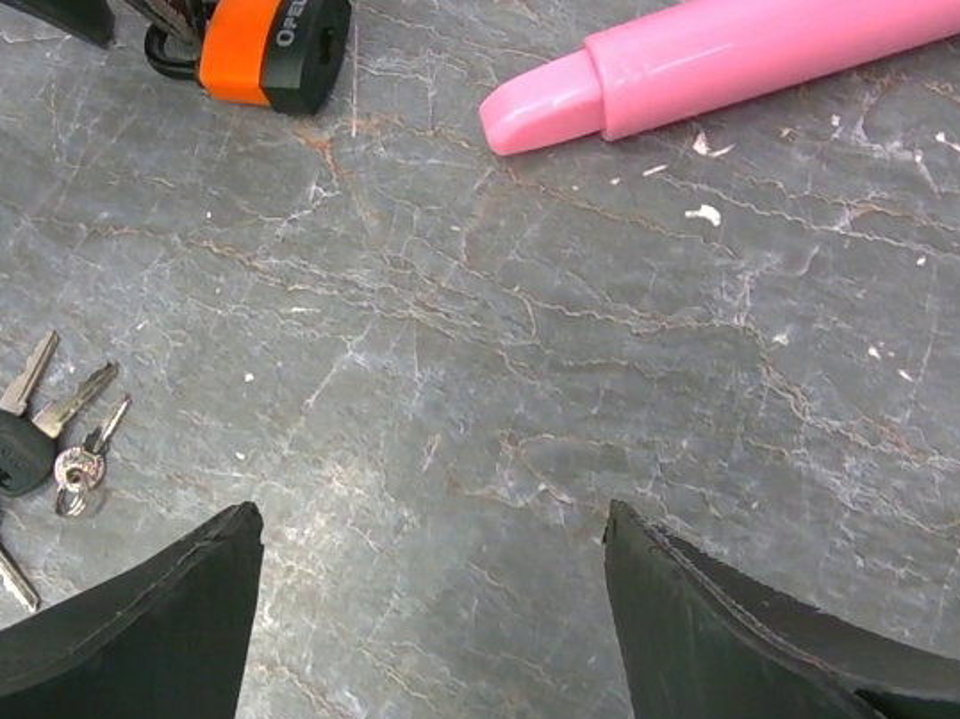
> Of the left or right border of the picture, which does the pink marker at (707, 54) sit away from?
left
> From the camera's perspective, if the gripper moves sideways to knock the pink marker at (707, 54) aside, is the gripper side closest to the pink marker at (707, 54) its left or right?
right
